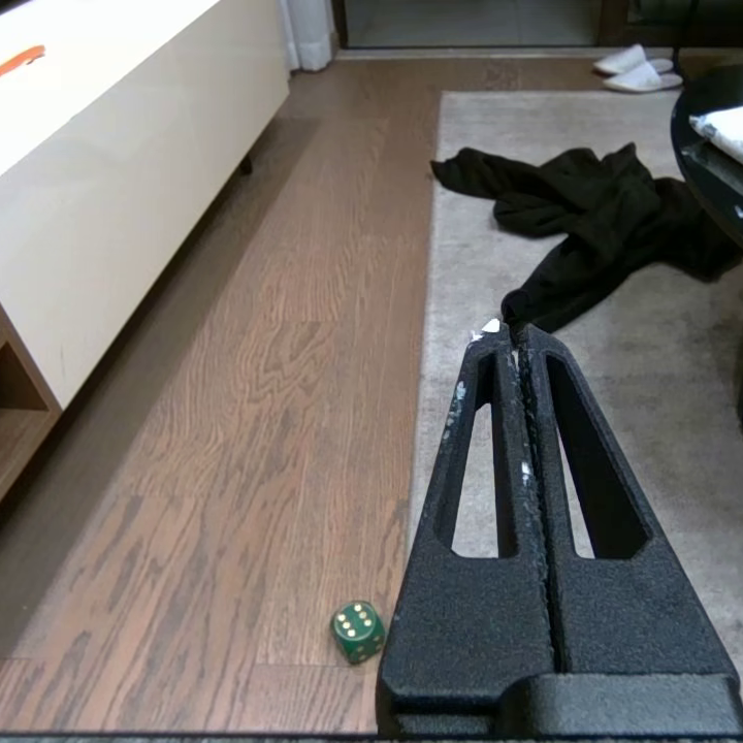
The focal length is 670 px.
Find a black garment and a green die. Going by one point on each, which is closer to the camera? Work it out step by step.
Black garment: at (634, 223), depth ≈ 125.8 cm
Green die: at (358, 627), depth ≈ 73.2 cm
Comparison: 73.2 < 125.8
Closer to the camera: green die
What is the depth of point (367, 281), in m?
1.284
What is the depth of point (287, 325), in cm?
119.4
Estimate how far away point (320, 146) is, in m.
1.724
